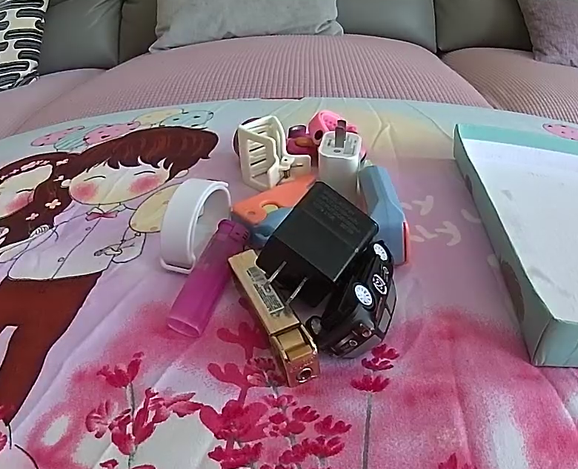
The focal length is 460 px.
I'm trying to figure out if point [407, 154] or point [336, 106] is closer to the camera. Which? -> Point [407, 154].
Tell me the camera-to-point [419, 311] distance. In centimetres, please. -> 22.6 centimeters.
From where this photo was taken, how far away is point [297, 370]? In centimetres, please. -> 18.8 centimeters.
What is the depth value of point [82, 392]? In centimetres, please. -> 18.7 centimeters.
